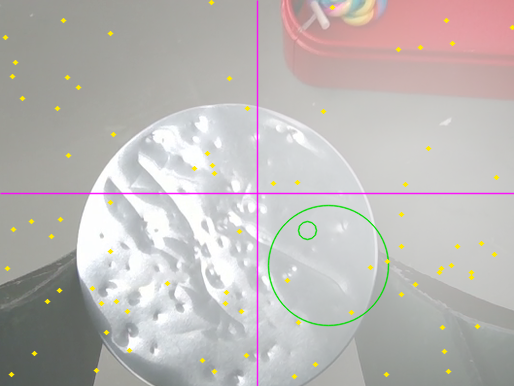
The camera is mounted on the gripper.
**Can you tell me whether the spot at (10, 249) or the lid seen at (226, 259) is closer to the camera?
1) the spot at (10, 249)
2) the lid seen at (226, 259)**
2

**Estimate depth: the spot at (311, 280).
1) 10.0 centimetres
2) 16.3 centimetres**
1

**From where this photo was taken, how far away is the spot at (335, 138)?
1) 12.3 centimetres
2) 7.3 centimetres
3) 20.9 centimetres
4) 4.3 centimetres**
3

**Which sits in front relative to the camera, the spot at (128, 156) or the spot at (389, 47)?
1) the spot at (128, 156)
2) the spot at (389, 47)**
1

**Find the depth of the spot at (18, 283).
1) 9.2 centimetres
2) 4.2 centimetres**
1

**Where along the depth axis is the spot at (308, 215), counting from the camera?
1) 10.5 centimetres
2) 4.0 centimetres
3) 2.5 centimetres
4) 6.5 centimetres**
1

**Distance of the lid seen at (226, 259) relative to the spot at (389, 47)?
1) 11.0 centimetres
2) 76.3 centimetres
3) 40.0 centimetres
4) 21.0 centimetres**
1

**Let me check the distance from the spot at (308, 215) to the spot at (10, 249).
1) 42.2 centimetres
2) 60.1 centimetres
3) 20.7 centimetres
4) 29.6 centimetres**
3

